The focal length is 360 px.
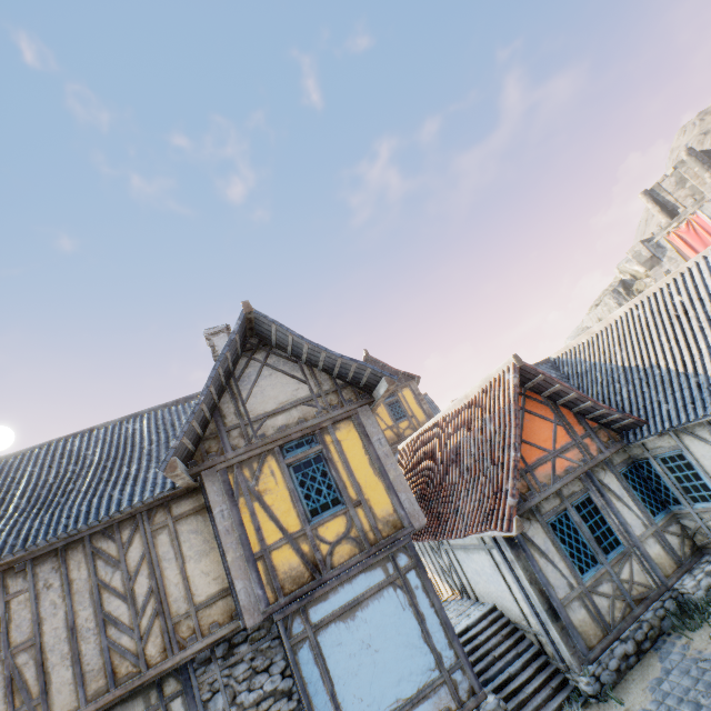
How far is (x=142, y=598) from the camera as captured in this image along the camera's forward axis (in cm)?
702

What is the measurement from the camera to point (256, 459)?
7812mm

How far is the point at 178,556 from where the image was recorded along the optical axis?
7.42 metres

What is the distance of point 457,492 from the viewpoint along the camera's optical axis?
31.4ft

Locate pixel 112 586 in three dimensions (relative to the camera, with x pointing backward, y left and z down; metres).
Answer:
(-7.01, 4.79, 4.55)

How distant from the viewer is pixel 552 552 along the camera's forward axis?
7.91m

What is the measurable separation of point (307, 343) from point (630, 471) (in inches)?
353

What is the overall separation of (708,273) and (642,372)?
8.60ft

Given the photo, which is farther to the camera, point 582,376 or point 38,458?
point 582,376

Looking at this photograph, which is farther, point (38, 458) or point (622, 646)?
point (38, 458)

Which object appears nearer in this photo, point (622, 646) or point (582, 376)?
point (622, 646)

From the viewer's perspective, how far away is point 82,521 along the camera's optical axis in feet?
22.9

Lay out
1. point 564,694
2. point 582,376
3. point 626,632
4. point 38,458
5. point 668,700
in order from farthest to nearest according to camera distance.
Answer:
1. point 582,376
2. point 38,458
3. point 626,632
4. point 564,694
5. point 668,700

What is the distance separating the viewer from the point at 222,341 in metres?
12.4

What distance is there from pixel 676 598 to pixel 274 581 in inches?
343

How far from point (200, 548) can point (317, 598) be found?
9.01 ft

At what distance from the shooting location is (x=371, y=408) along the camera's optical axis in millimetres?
9344

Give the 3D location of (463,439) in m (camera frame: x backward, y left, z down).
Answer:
(-10.08, -3.07, 2.38)

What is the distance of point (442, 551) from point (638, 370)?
7437 millimetres

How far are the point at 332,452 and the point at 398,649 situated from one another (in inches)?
152

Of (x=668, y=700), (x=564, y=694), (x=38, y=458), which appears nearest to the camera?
(x=668, y=700)

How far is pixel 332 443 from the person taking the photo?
8.32 metres

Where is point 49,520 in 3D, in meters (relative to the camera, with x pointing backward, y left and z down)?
(-7.18, 6.18, 3.33)
